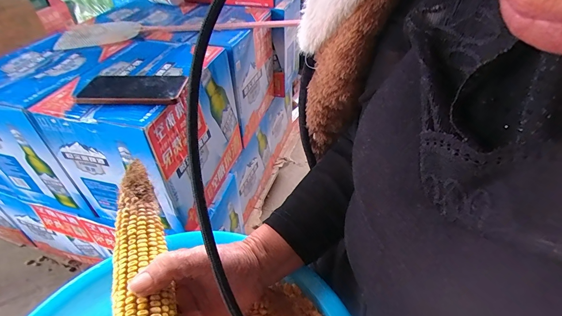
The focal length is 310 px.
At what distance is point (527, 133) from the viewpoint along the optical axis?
0.451 ft

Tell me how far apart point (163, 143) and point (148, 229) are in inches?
9.06

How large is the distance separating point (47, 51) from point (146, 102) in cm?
32.8

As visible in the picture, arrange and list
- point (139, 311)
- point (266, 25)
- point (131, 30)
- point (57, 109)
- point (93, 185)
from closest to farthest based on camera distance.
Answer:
point (139, 311) < point (57, 109) < point (93, 185) < point (131, 30) < point (266, 25)

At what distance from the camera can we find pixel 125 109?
0.455 metres

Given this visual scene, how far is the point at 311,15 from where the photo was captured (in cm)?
24.7

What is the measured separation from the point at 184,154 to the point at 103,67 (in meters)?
0.223

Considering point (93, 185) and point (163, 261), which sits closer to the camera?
point (163, 261)

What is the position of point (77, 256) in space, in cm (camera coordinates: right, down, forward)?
(-53.2, 25.6, 79.8)

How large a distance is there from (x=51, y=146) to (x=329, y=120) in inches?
18.16

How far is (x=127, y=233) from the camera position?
0.262 m

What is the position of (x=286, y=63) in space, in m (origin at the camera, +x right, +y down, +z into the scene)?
(0.017, -0.290, 0.934)

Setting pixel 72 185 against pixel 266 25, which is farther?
pixel 266 25

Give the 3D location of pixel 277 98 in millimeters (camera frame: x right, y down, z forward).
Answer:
(-12, -195, 1012)

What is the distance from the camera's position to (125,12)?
2.546 feet

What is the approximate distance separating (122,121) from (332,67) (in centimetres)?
31.9

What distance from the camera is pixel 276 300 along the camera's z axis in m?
0.319

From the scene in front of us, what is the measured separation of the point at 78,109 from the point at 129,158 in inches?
4.03

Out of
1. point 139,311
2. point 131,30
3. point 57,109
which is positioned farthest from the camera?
point 131,30

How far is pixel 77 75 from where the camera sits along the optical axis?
53.8 cm

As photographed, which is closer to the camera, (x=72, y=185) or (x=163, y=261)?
(x=163, y=261)

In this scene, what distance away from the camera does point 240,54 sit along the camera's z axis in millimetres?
664

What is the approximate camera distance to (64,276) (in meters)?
0.959
